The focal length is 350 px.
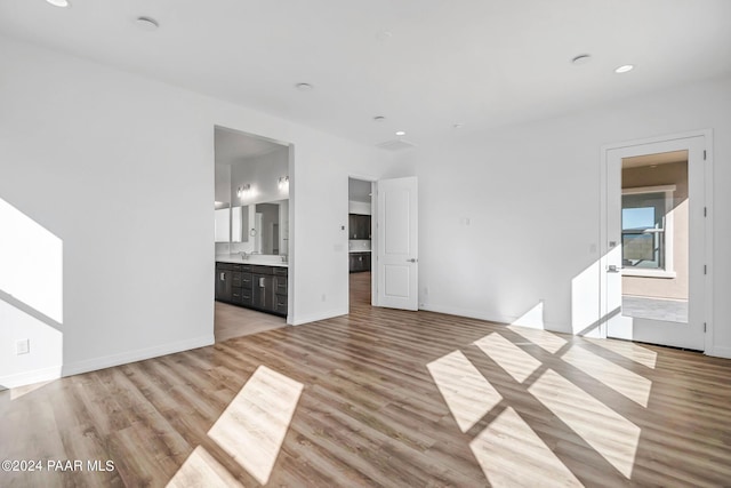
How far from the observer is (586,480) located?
179 cm

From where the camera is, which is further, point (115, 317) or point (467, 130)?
point (467, 130)

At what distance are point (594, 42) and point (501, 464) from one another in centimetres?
336

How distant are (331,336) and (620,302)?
11.9ft

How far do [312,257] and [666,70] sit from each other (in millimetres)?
4693

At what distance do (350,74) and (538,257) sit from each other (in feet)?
11.6

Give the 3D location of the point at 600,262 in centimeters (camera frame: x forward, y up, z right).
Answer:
(445, -23, 301)

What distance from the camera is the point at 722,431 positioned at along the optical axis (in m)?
2.25

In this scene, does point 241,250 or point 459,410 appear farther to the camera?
point 241,250

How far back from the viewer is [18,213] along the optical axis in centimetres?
294

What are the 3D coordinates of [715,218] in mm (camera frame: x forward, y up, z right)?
(3723, 270, 3756)

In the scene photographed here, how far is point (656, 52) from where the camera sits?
10.3 ft

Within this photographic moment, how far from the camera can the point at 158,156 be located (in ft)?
12.2

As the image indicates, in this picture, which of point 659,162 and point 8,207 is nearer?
point 8,207

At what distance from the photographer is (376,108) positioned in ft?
14.7

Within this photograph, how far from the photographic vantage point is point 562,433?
7.30 ft

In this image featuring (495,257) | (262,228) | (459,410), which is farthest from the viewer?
(262,228)

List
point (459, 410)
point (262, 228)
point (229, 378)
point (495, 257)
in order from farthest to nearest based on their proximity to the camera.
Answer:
point (262, 228) → point (495, 257) → point (229, 378) → point (459, 410)

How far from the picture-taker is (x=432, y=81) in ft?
12.3

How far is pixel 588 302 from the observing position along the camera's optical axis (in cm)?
452

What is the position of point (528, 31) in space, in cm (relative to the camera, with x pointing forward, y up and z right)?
(282, 173, 132)

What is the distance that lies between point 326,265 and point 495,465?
3.97m

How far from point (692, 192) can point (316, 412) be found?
4592mm
